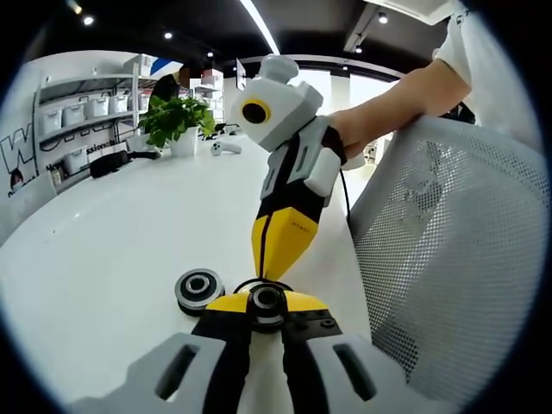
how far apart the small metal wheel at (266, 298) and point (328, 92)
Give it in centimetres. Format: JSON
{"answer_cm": 601.0}
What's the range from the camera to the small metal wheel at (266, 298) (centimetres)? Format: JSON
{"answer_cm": 12.4}
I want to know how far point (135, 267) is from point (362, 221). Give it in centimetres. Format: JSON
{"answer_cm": 29.8}
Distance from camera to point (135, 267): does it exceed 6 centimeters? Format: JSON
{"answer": true}
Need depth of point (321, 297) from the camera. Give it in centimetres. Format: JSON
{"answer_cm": 14.2}
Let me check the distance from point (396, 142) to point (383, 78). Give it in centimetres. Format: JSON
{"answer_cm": 638.7}
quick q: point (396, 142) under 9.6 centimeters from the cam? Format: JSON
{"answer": false}
